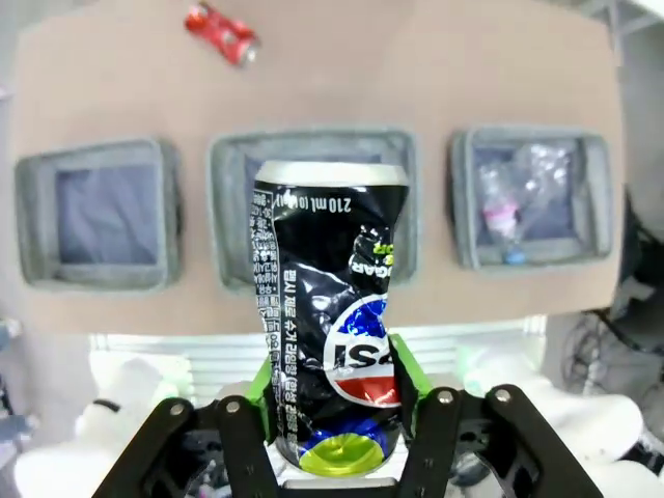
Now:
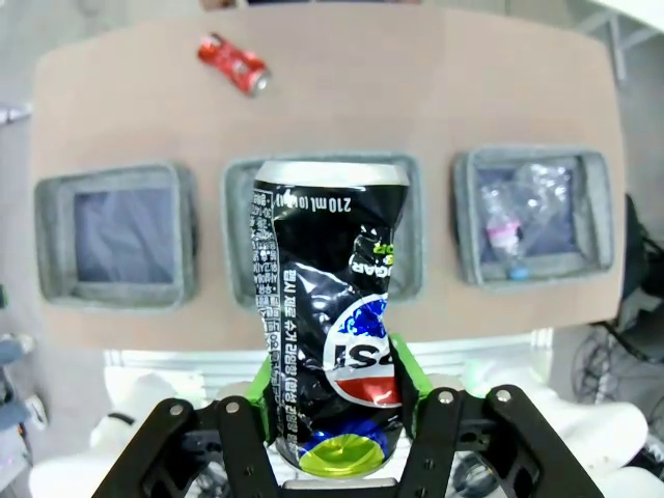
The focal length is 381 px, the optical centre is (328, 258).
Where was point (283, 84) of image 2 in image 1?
[273, 53]
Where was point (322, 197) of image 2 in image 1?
moved
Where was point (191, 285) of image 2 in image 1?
[175, 266]
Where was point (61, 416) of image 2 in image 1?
[45, 402]
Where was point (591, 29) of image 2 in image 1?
[592, 12]
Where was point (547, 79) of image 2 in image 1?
[548, 60]
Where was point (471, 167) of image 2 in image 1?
[469, 147]
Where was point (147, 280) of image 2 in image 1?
[130, 261]
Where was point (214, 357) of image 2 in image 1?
[200, 340]
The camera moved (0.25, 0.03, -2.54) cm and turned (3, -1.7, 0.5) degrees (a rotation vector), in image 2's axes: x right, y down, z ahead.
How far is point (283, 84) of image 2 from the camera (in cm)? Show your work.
Same point in image 1: (273, 53)
Lens distortion: too large to triangulate
Estimated depth ~ 57.2 cm
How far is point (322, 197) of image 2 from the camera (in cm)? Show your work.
Same point in image 1: it moved, so can't triangulate
Estimated depth ~ 9.6 cm
